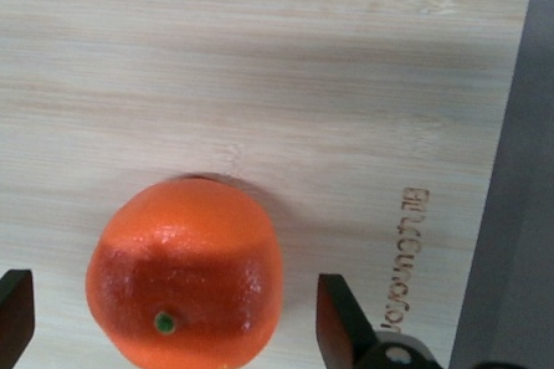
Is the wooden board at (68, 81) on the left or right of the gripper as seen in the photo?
left
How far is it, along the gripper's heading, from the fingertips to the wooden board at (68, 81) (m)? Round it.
0.05
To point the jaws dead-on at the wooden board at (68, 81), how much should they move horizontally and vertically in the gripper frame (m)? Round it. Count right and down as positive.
[-0.05, -0.07]
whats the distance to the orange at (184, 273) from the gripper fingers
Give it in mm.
11
